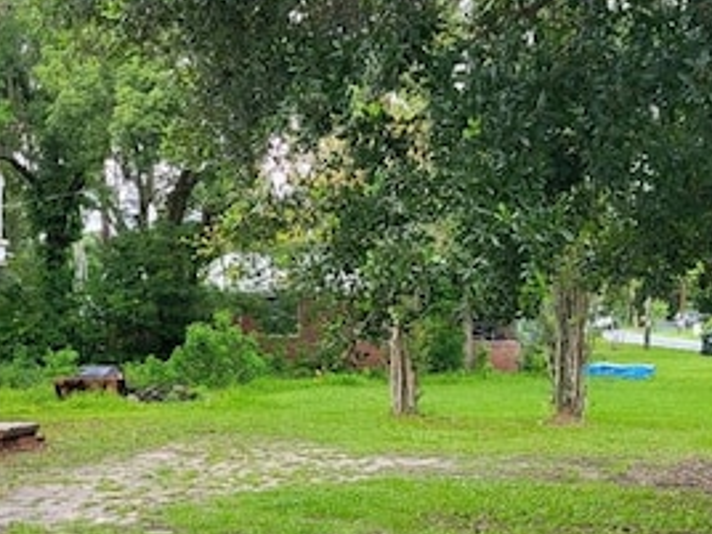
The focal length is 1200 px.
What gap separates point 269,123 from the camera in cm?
708

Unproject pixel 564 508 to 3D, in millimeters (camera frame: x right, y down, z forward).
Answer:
(1677, 1950, 9548)

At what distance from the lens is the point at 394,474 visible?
37.7 feet

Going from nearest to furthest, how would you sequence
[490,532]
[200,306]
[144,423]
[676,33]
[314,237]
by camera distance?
[676,33]
[314,237]
[490,532]
[144,423]
[200,306]

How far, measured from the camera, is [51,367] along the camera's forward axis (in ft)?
75.5

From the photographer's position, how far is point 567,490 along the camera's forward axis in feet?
34.5

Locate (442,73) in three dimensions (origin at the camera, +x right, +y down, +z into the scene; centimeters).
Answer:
(39, -88, 563)

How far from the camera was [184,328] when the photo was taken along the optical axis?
24.9 meters

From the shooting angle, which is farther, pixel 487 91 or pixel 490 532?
pixel 490 532

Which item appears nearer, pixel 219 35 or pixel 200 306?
pixel 219 35

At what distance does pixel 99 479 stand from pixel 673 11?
24.3ft

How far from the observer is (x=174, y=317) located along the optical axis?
25.0 m

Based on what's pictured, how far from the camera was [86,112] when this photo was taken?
23.4 metres

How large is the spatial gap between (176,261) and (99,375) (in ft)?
16.4

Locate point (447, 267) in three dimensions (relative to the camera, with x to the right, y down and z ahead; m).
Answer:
(0.37, 0.01, 4.90)

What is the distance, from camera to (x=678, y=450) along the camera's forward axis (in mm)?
13802

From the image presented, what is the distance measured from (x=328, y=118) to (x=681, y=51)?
175cm

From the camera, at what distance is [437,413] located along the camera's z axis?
18.7 m

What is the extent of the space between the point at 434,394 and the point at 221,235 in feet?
24.5

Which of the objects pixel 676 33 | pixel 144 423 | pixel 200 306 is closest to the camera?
pixel 676 33

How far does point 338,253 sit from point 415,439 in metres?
9.31

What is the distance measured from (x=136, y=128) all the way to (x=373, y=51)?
673 inches

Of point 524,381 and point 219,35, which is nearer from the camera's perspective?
point 219,35
